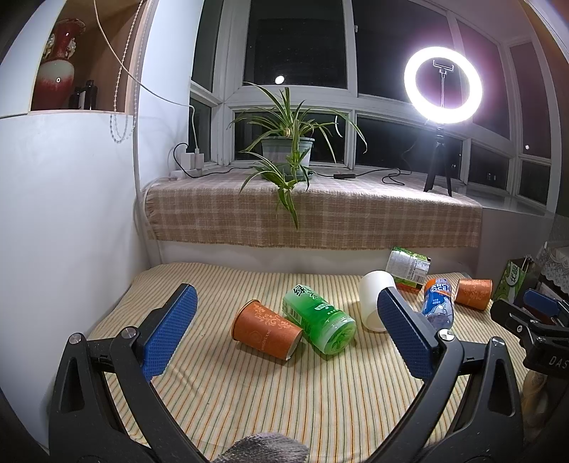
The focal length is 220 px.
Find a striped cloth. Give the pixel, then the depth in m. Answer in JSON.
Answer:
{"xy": [249, 398], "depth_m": 0.212}

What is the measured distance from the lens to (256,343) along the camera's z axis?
0.270 m

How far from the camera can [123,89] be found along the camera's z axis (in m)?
0.343

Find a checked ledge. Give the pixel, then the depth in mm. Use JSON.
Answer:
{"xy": [313, 217], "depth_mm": 482}

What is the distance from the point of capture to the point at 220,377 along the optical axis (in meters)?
0.240

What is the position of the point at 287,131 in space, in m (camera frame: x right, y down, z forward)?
(0.007, -0.227, 0.497)

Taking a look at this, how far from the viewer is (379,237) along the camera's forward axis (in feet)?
1.606

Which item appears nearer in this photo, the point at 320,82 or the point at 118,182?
the point at 118,182

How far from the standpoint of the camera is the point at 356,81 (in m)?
1.005

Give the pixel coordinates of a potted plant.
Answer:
[286, 150]

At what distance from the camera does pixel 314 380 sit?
24.3cm

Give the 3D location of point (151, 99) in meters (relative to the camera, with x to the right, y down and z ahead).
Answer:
(-0.375, -0.352, 0.456)

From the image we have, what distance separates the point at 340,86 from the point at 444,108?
0.750 meters

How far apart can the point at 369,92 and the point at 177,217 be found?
1198 mm

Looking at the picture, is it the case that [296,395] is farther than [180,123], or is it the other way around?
[180,123]

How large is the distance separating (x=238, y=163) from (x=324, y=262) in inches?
34.80

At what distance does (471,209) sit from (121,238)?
3.047 ft

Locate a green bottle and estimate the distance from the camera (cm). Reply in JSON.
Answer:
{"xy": [318, 324], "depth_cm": 28.5}

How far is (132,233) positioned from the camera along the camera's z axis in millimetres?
473

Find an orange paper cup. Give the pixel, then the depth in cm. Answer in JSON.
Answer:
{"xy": [265, 329], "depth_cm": 27.2}

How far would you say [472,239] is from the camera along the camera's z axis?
1.547ft

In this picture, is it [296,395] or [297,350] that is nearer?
[296,395]
